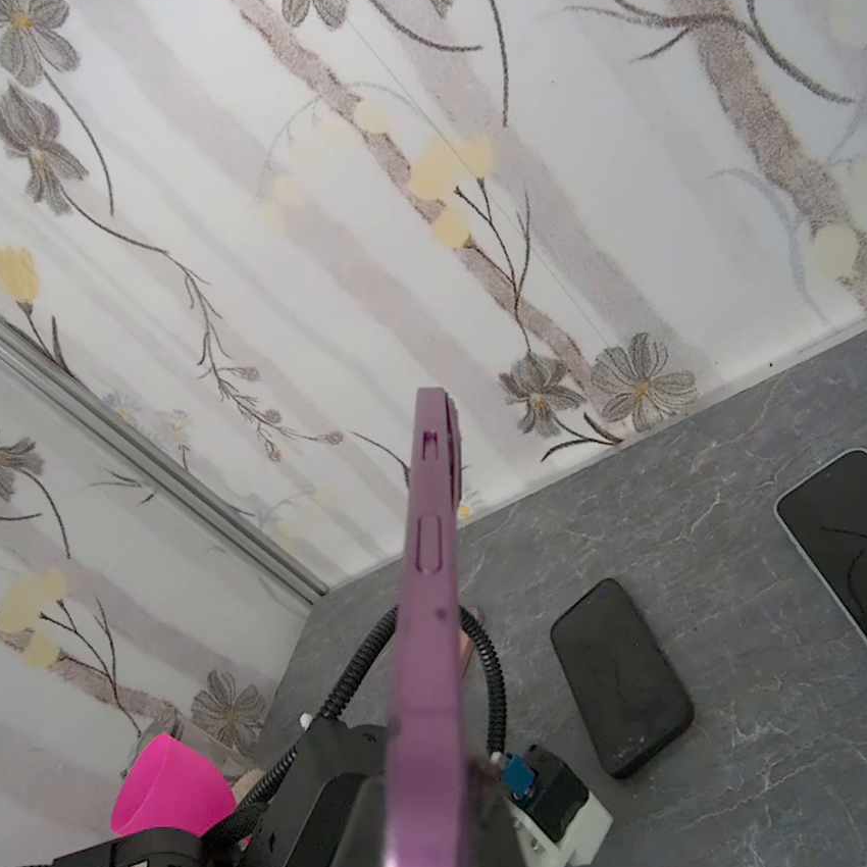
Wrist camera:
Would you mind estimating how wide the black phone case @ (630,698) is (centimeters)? 7.5 centimeters.
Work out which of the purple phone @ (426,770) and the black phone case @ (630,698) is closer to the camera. The purple phone.
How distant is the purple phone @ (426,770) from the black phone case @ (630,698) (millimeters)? 474 millimeters.
